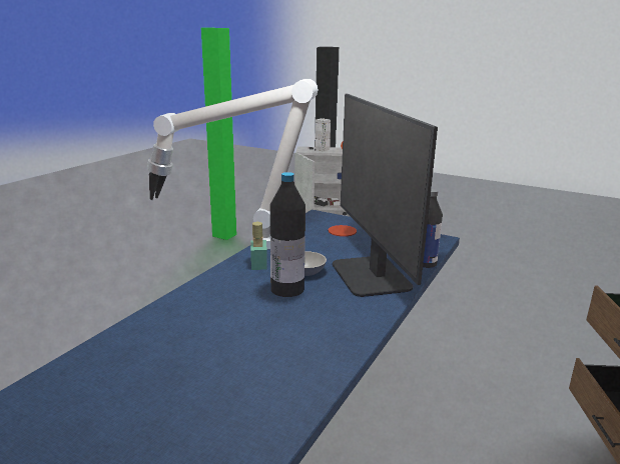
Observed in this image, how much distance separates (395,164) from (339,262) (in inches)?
15.54

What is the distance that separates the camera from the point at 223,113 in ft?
4.922

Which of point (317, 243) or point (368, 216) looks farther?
point (317, 243)

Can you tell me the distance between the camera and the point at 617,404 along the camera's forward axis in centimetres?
204.4

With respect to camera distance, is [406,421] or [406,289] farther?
[406,421]

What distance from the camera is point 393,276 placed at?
56.31 inches

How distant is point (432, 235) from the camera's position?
1.474 m

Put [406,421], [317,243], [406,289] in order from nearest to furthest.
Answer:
[406,289]
[317,243]
[406,421]

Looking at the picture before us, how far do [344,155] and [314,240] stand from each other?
29.4 centimetres

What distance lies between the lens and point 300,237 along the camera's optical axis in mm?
1288

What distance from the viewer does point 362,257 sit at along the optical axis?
1546 mm

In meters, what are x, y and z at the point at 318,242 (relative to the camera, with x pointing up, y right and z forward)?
(-0.034, 0.026, 1.674)

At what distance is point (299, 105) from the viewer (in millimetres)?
1440

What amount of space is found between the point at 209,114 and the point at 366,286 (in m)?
0.665

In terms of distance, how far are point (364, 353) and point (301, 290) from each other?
11.73 inches

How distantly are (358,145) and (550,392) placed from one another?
164.1 centimetres

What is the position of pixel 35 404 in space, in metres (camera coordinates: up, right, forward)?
(-0.310, -0.493, 0.937)

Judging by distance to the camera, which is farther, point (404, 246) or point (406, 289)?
point (406, 289)

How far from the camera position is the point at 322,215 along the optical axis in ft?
6.290

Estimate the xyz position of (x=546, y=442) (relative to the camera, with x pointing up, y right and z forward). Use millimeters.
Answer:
(-840, 942, 2080)

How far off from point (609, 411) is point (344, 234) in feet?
3.683

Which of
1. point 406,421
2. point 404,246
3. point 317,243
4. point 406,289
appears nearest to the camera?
point 404,246

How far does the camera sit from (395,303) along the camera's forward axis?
4.296 feet
